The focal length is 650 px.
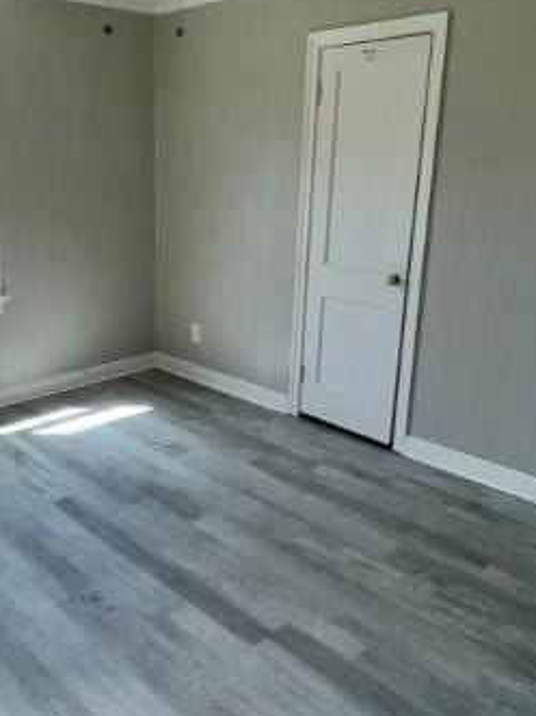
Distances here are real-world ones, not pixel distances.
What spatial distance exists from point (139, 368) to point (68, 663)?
9.73 ft

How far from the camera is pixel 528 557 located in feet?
9.31

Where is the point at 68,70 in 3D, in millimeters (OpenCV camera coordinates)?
(-1268, -1796, 3851)

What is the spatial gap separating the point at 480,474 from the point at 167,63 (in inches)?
126

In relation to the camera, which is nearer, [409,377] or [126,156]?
[409,377]

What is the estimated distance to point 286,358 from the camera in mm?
4111

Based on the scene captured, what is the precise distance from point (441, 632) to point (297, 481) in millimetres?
1112

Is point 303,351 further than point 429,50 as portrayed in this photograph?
Yes

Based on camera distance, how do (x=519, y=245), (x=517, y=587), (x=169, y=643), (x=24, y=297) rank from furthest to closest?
(x=24, y=297) → (x=519, y=245) → (x=517, y=587) → (x=169, y=643)

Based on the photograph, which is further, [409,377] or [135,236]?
[135,236]

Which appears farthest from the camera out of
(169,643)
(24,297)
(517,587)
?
(24,297)

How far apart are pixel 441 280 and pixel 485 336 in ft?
1.12

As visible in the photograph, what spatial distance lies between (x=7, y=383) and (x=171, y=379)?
1.20 metres

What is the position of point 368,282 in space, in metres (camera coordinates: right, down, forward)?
(0.51, -0.42, 3.63)

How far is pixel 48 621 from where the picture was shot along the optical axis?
7.14 ft

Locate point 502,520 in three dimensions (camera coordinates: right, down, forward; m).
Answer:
(1.00, 0.72, 3.09)

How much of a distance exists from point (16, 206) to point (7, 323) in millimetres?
730

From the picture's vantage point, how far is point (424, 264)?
11.2ft

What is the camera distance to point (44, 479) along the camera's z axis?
3.10 meters

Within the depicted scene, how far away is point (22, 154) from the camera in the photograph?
3.73 meters

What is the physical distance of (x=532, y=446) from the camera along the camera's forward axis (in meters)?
3.25

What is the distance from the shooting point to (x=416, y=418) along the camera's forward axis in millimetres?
3606

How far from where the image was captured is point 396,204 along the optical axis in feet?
11.3
